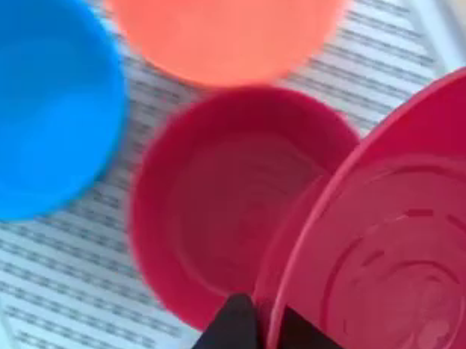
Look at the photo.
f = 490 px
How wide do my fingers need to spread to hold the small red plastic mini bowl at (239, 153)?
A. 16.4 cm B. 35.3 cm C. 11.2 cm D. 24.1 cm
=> C.
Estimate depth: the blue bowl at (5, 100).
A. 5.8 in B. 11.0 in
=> B.
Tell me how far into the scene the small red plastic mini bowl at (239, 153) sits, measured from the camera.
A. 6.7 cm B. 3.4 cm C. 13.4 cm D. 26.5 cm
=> D.
